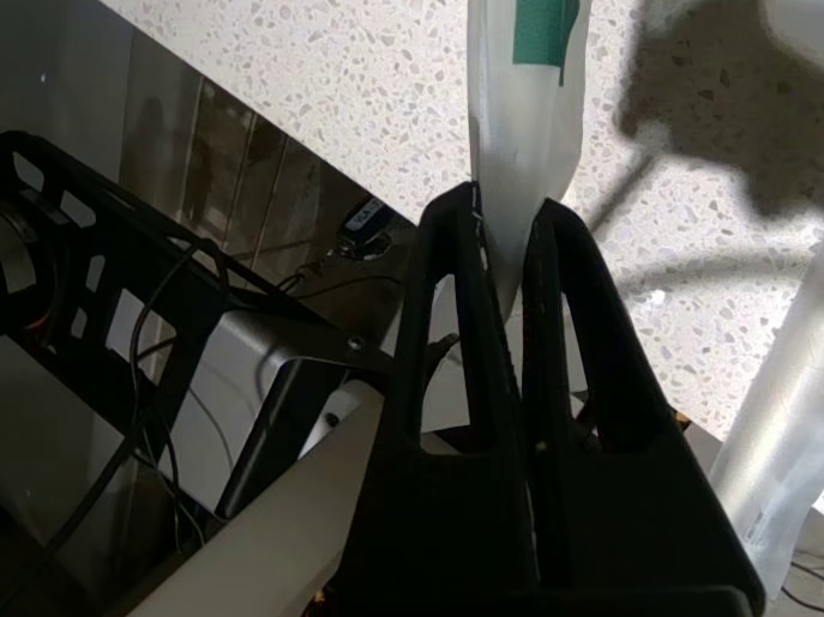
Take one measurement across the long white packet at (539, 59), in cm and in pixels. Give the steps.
Real size ≈ 1.9 cm
Edges: (469, 53), (584, 63)
Size in pixels = √((584 - 469)² + (63 - 53)²) = 115 px
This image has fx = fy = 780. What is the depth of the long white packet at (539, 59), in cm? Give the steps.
Distance = focal length · real size / size in pixels = 780 · 1.9 / 115 = 12.9 cm
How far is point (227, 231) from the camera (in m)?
0.797
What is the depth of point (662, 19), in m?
0.233
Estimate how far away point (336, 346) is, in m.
0.487
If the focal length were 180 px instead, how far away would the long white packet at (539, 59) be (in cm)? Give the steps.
Distance = focal length · real size / size in pixels = 180 · 1.9 / 115 = 3.0 cm
